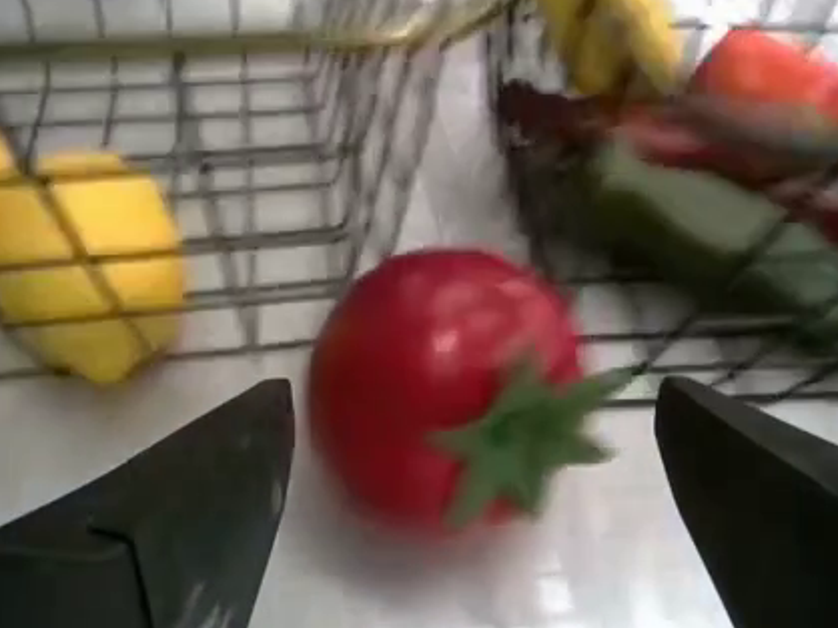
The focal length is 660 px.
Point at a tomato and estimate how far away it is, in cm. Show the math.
Location: (450, 316)
Opposite edges: (361, 280), (539, 503)
Size in the image = √((539 − 361)² + (503 − 280)²) = 285 px
Physical size ≈ 6.3 cm
Distance from the camera = focal length × physical size ÷ size in the image = 660 × 6.3 ÷ 285 = 14.6 cm
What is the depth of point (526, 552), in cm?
17.6
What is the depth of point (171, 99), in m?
0.296
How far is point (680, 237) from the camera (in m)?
0.214
